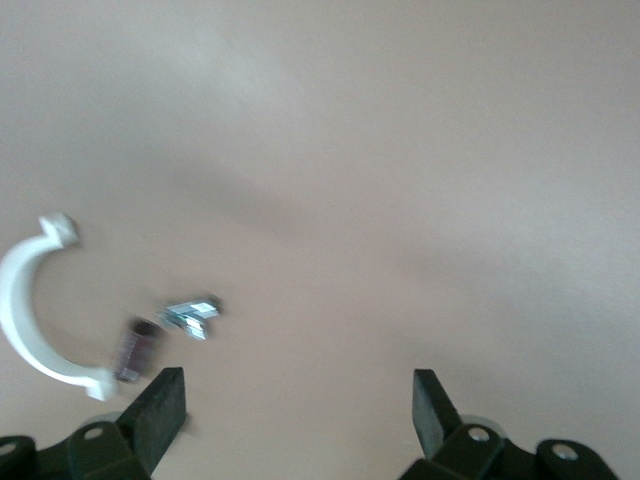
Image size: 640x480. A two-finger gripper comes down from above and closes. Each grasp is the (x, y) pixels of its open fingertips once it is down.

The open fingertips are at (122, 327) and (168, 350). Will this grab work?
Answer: Yes

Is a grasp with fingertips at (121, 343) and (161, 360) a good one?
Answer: Yes

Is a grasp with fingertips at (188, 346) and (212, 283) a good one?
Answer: Yes

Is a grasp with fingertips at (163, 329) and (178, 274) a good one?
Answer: No

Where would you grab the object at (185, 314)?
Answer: [[188, 337], [209, 292]]

